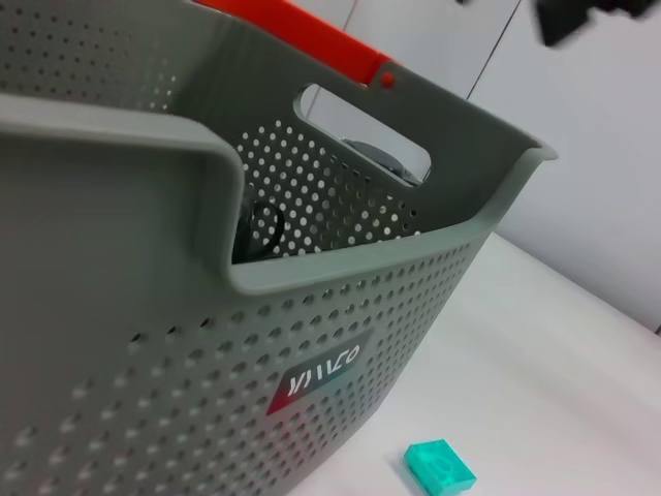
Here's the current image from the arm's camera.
camera range to the spot at (x=517, y=277) ... 778 millimetres
farther from camera (the spot at (x=509, y=255) vs the spot at (x=108, y=195)) ... The spot at (x=509, y=255)
distance from camera to the spot at (x=594, y=174) ... 843 millimetres
the spot at (x=408, y=349) distance to camera ... 350 millimetres
the spot at (x=509, y=255) to the spot at (x=594, y=174) straight line ... 155 millimetres
sensor-to-spot at (x=625, y=416) distance ... 562 millimetres
depth to the spot at (x=455, y=61) ... 835 millimetres
spatial distance the spot at (x=517, y=277) to the spot at (x=625, y=416) ... 246 millimetres
